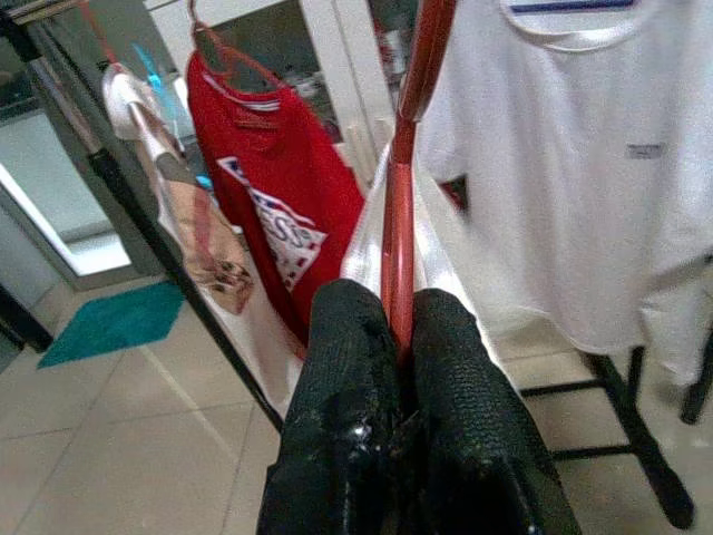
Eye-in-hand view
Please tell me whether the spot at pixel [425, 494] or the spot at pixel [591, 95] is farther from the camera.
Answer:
the spot at pixel [591, 95]
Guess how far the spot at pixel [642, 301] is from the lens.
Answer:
527 millimetres
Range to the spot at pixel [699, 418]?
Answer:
756 millimetres
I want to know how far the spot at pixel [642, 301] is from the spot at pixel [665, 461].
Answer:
369 millimetres
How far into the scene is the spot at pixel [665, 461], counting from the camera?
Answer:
717 millimetres
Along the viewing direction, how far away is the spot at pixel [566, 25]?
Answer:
431 millimetres
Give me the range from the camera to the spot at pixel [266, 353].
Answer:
605 millimetres
